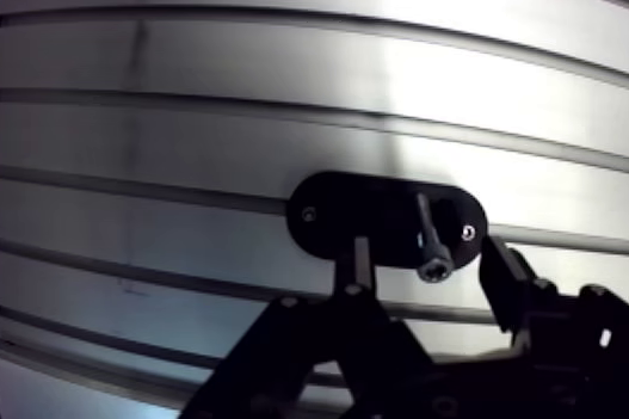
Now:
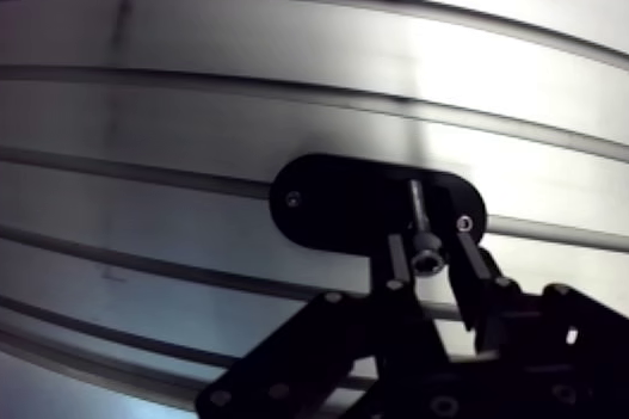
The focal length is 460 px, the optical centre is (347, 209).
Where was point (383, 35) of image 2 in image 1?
[388, 59]
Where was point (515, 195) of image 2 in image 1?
[512, 204]
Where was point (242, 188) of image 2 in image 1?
[259, 204]
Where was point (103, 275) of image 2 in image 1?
[124, 289]
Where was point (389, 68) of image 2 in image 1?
[394, 90]
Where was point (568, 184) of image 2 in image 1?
[561, 192]
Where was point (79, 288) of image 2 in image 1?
[100, 302]
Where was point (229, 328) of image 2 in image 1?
hidden
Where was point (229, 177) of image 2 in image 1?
[246, 194]
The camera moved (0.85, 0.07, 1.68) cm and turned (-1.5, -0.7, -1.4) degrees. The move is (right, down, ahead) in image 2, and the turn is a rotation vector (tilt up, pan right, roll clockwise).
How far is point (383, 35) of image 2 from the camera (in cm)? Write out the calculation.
Same point in image 1: (388, 59)
Lens distortion: too large to triangulate
Estimated depth ~ 20.8 cm
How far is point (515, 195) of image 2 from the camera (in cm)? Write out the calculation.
Same point in image 1: (512, 204)
Lens distortion: too large to triangulate
Estimated depth ~ 22.2 cm
